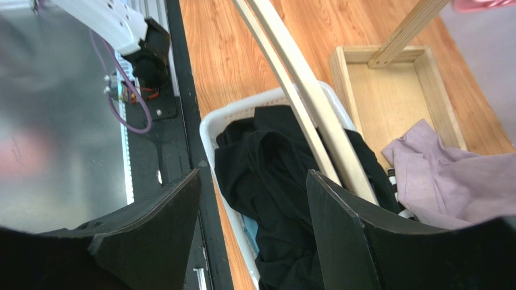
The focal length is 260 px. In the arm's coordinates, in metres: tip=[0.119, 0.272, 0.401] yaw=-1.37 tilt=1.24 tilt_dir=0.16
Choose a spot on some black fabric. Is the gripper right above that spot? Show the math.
Black fabric: at (264, 157)
Where the gripper would land: (235, 217)
Offset right in the image ~ 0.036 m
Offset up in the image ~ 0.076 m
Image right, in the arm's axes = (cos(yaw), sin(yaw)) = (cos(-1.37), sin(-1.37)) = (0.199, -0.980)
Image up, in the arm's axes = (-sin(yaw), cos(yaw)) = (0.980, 0.199)
Move = offset right * image right + offset up * image up = 0.036 * (0.199, -0.980) + 0.076 * (0.980, 0.199) = (0.082, -0.020) m
Target = tip + move = (0.119, 0.272) + (0.082, -0.020) = (0.201, 0.252) m
Distance to move = sqrt(0.082**2 + (-0.020)**2) = 0.084 m
Lined up (within 0.02 m)? 0.084 >= 0.02, so no
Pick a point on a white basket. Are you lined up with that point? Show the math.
White basket: at (239, 110)
Where the gripper would land: (235, 217)
Offset right in the image ~ 0.000 m
Offset up in the image ~ 0.187 m
Image right, in the arm's axes = (cos(yaw), sin(yaw)) = (cos(-1.37), sin(-1.37)) = (0.199, -0.980)
Image up, in the arm's axes = (-sin(yaw), cos(yaw)) = (0.980, 0.199)
Move = offset right * image right + offset up * image up = 0.000 * (0.199, -0.980) + 0.187 * (0.980, 0.199) = (0.183, 0.037) m
Target = tip + move = (0.119, 0.272) + (0.183, 0.037) = (0.302, 0.309) m
Distance to move = sqrt(0.183**2 + 0.037**2) = 0.187 m
Lined up (within 0.02 m)? 0.187 >= 0.02, so no
